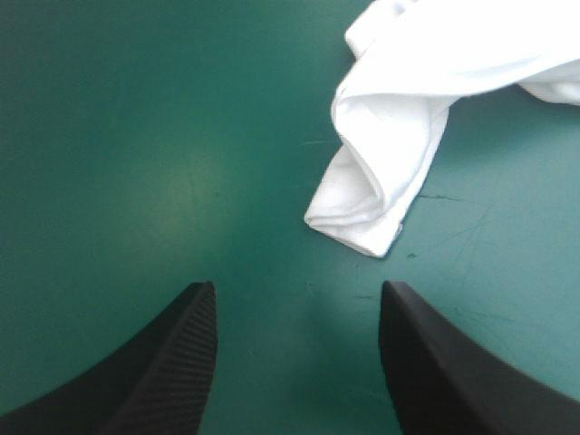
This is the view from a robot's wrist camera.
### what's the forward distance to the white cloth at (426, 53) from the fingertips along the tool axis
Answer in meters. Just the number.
0.060

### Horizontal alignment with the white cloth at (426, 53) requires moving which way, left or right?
right

